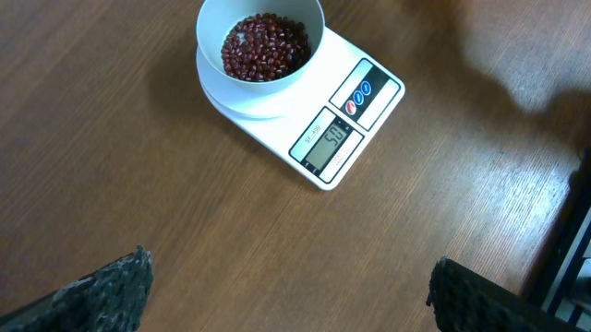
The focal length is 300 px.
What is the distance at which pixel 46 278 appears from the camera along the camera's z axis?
32.1cm

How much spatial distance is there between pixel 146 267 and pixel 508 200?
0.36 m

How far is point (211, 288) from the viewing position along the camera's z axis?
31.5 cm

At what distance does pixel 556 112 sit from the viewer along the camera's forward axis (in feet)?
1.13

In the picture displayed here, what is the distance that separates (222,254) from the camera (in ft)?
1.05

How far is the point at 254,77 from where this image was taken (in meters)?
0.31

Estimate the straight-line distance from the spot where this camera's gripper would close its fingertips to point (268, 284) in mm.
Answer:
238

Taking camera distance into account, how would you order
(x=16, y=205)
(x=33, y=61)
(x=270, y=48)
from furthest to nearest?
(x=33, y=61), (x=16, y=205), (x=270, y=48)

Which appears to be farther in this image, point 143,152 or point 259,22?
point 143,152

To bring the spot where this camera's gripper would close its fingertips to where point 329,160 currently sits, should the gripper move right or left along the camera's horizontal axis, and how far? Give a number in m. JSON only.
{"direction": "right", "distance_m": 0.036}

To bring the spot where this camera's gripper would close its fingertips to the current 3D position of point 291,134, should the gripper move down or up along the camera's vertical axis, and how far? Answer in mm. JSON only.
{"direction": "up", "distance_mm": 69}

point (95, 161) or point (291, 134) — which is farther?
point (95, 161)

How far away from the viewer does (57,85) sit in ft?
1.21

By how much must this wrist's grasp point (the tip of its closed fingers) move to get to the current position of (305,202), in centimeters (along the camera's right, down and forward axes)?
(1.1, 0.5, 23.5)

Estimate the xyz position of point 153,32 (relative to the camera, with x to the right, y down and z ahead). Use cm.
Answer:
(-18.1, -17.1, 37.9)

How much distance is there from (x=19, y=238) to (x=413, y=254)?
0.43m

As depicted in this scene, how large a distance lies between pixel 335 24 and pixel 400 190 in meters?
0.22

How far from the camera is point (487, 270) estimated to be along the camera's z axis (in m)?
0.31

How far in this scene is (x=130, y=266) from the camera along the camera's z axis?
0.08m

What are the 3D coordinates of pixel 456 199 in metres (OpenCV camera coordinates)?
(0.176, 0.036, 0.327)

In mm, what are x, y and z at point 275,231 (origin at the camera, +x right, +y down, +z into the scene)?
(-22, 69, 325)

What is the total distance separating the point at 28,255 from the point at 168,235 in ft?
0.51

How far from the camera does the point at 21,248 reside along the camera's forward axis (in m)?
0.33

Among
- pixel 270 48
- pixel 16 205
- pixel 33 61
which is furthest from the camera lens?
pixel 33 61

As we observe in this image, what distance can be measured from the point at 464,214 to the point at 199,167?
298mm

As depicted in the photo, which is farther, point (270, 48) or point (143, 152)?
point (143, 152)

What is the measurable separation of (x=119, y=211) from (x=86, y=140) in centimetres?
9.8
